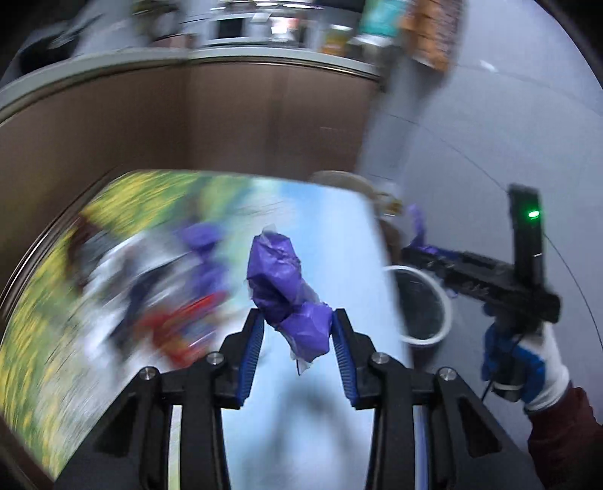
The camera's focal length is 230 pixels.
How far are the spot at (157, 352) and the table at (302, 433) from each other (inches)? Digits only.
6.0

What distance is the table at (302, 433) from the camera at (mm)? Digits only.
151

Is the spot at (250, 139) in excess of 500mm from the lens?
yes

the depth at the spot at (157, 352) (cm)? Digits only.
17.9

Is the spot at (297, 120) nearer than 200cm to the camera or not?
yes

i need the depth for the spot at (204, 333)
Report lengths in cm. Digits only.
18.8

